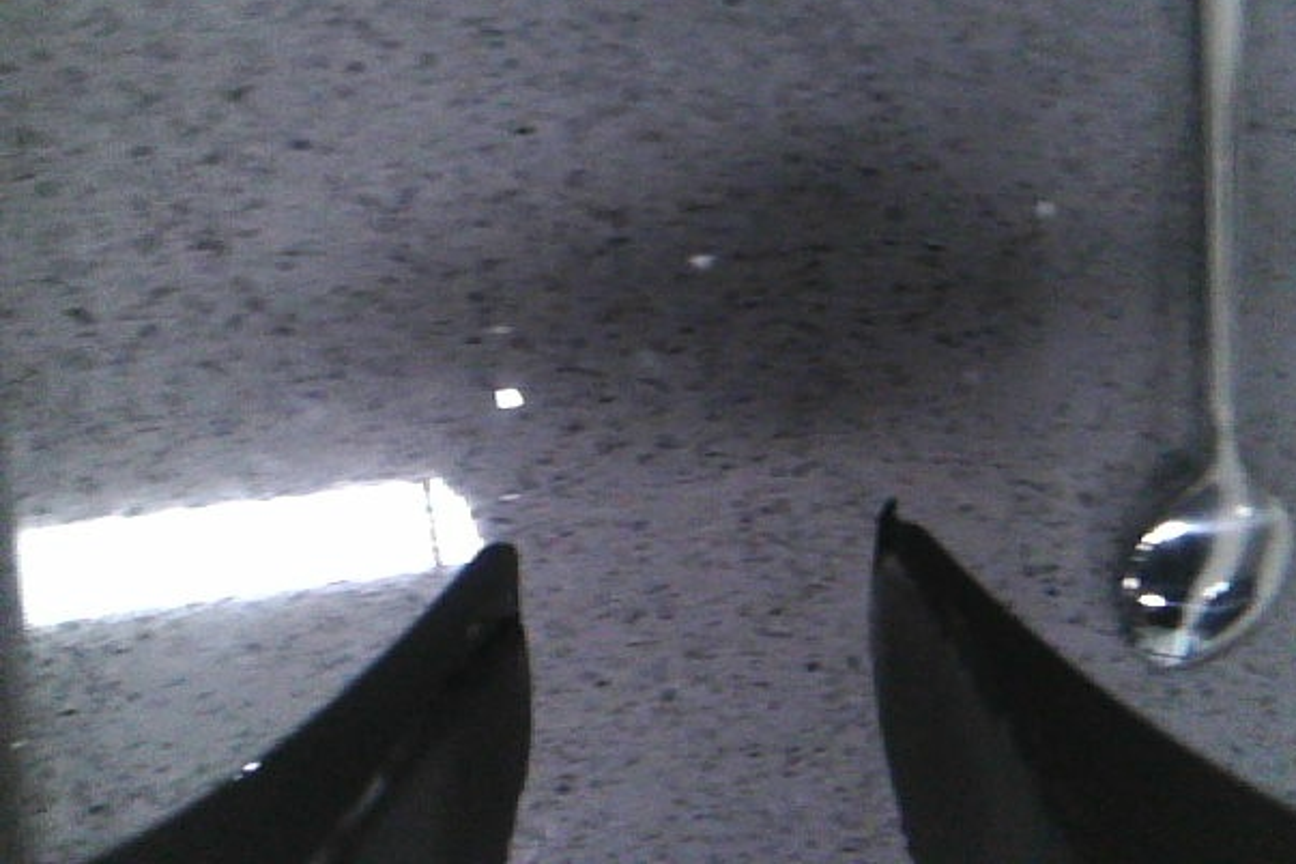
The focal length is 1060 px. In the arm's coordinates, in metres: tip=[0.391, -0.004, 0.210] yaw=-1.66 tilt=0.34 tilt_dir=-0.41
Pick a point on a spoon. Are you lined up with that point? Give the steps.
Spoon: pixel (1206, 568)
Going straight down, the gripper lands at: (650, 463)
Gap right in the image ~ 0.120 m
Gap up in the image ~ -0.027 m
Image right, in the arm's axes = (cos(yaw), sin(yaw)) = (cos(-1.66), sin(-1.66)) = (-0.089, -0.996)
Image up, in the arm's axes = (-sin(yaw), cos(yaw)) = (0.996, -0.089)
Move = gap right * image right + gap up * image up = 0.120 * (-0.089, -0.996) + (-0.027) * (0.996, -0.089) = (-0.038, -0.117) m
Goal = tip + move = (0.391, -0.004) + (-0.038, -0.117) = (0.353, -0.121) m
Distance to move = sqrt((-0.038)**2 + (-0.117)**2) = 0.123 m
Lined up (within 0.02 m)? 0.123 >= 0.02, so no
